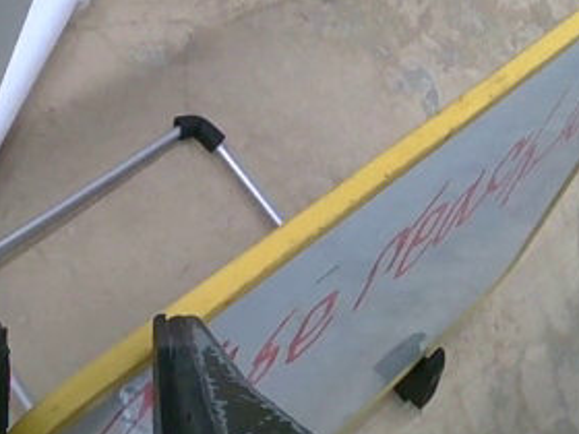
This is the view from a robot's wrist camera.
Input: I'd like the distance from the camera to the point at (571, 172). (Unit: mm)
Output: around 373 mm
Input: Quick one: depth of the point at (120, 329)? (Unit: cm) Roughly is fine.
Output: around 37 cm
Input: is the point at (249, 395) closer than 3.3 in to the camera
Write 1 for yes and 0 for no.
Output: 0
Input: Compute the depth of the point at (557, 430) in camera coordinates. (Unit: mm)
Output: around 471 mm
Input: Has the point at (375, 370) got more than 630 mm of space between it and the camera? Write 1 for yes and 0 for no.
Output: 0
